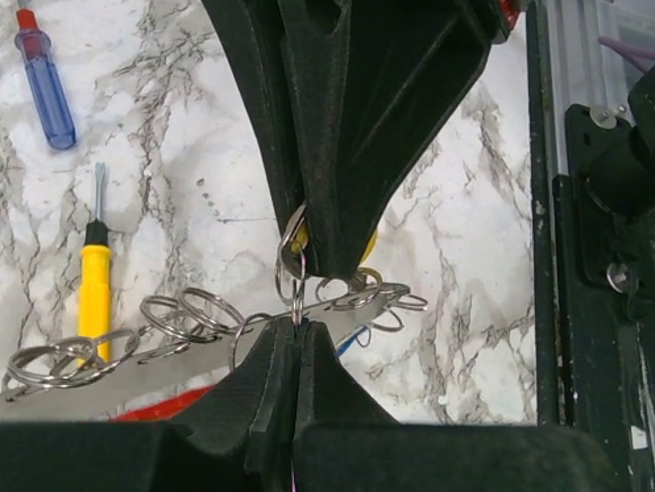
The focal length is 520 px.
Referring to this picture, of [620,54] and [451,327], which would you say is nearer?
[451,327]

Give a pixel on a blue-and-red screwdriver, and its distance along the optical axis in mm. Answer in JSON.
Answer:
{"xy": [46, 78], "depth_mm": 366}

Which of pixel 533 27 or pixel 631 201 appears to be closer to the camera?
pixel 631 201

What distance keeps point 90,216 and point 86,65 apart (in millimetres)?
136

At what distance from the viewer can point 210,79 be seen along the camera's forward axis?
42.7 cm

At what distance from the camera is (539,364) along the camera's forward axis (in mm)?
391

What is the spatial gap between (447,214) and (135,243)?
242 mm

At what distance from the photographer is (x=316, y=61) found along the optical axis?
0.114 m

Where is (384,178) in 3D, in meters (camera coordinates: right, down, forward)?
(0.017, -0.020, 0.154)

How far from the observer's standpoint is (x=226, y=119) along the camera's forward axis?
412mm

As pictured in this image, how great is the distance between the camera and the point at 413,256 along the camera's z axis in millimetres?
397

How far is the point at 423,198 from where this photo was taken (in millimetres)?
426

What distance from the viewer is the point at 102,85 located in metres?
0.398

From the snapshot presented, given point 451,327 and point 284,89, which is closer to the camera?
point 284,89

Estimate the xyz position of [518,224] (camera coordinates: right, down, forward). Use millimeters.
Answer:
(161, -18, 439)

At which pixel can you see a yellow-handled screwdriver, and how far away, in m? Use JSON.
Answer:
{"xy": [94, 282], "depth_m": 0.311}

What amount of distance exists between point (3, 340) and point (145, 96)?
20.7cm

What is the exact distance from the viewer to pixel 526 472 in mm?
31

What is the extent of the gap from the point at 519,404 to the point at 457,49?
29.1 cm

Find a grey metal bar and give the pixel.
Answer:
(179, 348)
